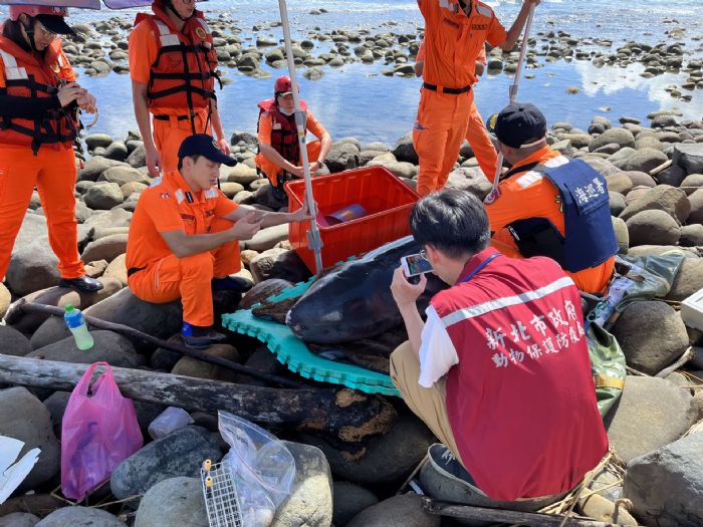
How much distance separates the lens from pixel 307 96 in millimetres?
13031

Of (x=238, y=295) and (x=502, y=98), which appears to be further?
(x=502, y=98)

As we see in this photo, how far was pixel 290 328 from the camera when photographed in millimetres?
3586

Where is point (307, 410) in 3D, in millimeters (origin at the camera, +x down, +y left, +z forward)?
(782, 233, 3182)

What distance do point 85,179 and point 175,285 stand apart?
523cm

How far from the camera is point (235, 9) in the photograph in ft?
92.6

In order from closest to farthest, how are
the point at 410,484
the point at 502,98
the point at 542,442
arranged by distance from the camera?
1. the point at 542,442
2. the point at 410,484
3. the point at 502,98

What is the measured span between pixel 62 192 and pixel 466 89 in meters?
3.55

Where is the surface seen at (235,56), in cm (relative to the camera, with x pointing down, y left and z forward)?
(-621, 348, 1789)

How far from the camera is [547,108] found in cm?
1212

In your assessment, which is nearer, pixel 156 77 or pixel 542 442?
pixel 542 442

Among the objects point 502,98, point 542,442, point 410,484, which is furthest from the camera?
point 502,98

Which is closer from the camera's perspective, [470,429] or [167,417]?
[470,429]

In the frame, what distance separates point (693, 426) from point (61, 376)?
355cm

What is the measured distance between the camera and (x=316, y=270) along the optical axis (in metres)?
4.26

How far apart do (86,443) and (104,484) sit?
0.24 metres

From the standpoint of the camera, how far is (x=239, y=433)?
2896mm

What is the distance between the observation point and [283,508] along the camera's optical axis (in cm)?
259

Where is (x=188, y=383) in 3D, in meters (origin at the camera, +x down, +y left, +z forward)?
(0.68, 0.92, 3.34)

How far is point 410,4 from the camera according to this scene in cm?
3039

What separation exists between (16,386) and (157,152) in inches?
84.0

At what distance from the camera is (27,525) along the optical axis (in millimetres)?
2740

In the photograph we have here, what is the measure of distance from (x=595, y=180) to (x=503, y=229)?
59 centimetres
